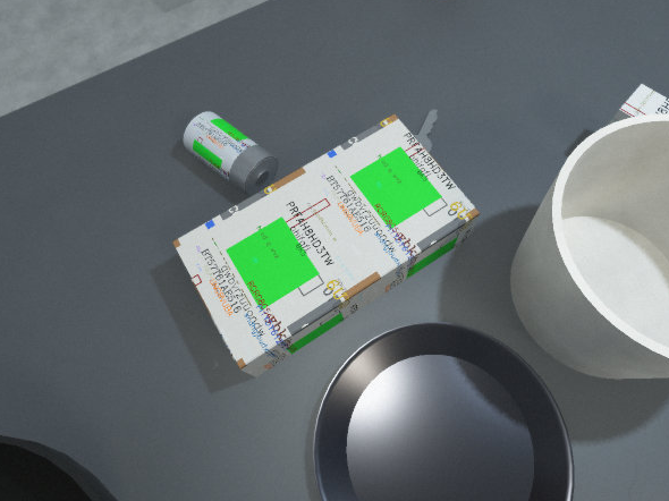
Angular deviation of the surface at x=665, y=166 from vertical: 4°
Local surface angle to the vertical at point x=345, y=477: 67°
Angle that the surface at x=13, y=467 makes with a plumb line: 34°
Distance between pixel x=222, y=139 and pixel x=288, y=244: 10 centimeters
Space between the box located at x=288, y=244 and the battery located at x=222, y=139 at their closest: 2 centimeters
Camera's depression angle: 69°
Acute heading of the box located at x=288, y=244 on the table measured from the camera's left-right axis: 32°
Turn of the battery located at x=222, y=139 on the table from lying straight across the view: 40°
